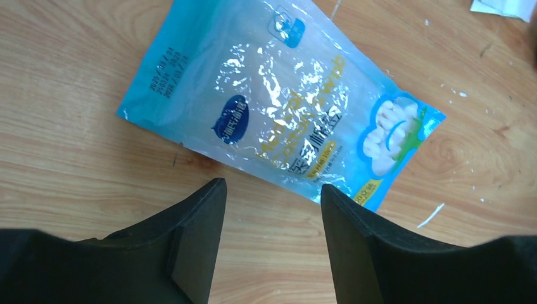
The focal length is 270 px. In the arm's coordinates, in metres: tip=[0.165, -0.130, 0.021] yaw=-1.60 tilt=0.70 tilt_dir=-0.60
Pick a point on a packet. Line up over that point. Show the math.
Packet: at (278, 120)
Going straight down, the gripper lands at: (267, 184)
Offset right in the picture ≈ 0.003 m
Offset up in the picture ≈ 0.038 m
Picture right, in the arm's axes = (cos(yaw), sin(yaw)) = (cos(-1.60), sin(-1.60)) = (-0.029, -1.000)
Picture up, in the arm's axes = (-sin(yaw), cos(yaw)) = (1.000, -0.029)
Move = offset right * picture right + offset up * picture up = 0.003 * (-0.029, -1.000) + 0.038 * (1.000, -0.029) = (0.038, -0.004) m
New position = tip + move = (0.165, -0.130) + (0.038, -0.004) = (0.203, -0.134) m
Length of the move = sqrt(0.038^2 + (-0.004)^2) = 0.038 m
Lined up to begin with (within 0.02 m)? 0.038 >= 0.02, so no
